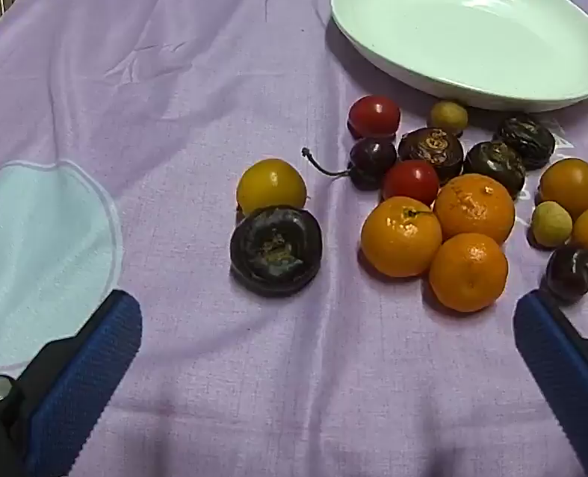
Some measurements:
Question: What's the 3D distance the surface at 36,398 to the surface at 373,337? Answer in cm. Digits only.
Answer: 16.3

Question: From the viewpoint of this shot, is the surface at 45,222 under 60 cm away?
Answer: Yes

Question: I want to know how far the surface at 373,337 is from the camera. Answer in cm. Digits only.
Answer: 21.1

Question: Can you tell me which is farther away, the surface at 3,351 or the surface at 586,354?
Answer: surface at 3,351

